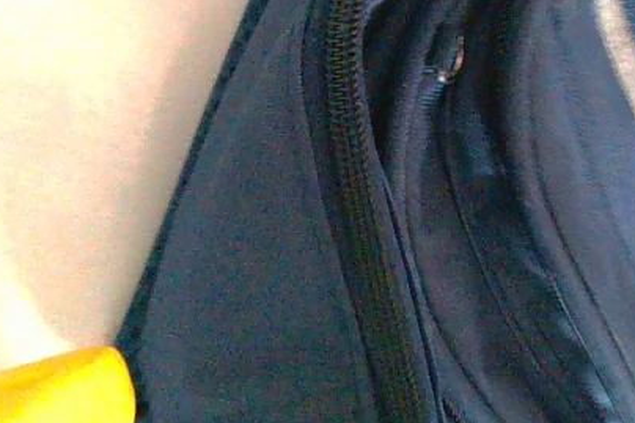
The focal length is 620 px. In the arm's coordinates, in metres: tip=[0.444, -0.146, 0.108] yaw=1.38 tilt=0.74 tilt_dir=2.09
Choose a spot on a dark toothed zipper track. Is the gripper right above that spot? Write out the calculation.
Dark toothed zipper track: pixel (360, 246)
Spot straight below the gripper: (334, 330)
Gap right in the image ≈ 0.003 m
Gap up in the image ≈ 0.016 m
Image right, in the arm's axes = (cos(yaw), sin(yaw)) = (cos(1.38), sin(1.38)) = (0.190, 0.982)
Image up, in the arm's axes = (-sin(yaw), cos(yaw)) = (-0.982, 0.190)
Move = gap right · image right + gap up · image up = 0.003 · (0.190, 0.982) + 0.016 · (-0.982, 0.190) = (-0.015, 0.006) m
Target = tip + move = (0.444, -0.146) + (-0.015, 0.006) = (0.429, -0.140) m
Distance to move = √((-0.015)² + 0.006²) = 0.016 m
Lined up (within 0.02 m)? 0.016 < 0.02, so yes
